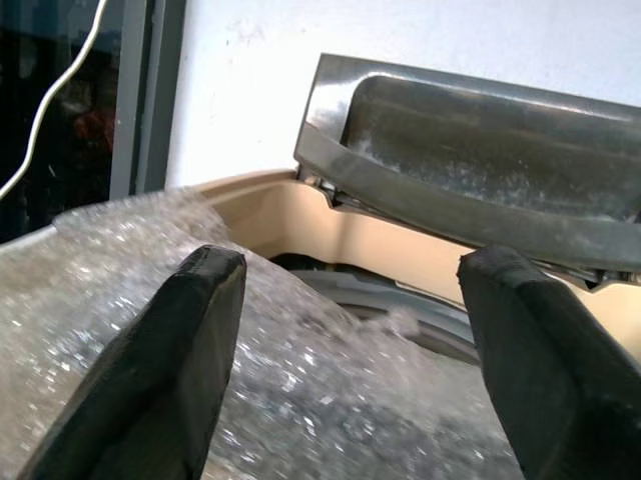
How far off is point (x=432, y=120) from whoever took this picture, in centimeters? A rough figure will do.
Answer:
47
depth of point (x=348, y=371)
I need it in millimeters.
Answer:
169
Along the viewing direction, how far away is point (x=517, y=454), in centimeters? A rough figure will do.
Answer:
8
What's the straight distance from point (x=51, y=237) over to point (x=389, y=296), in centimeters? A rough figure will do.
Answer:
37
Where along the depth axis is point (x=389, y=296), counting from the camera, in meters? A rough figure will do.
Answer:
0.51
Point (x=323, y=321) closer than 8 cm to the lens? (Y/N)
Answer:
N.
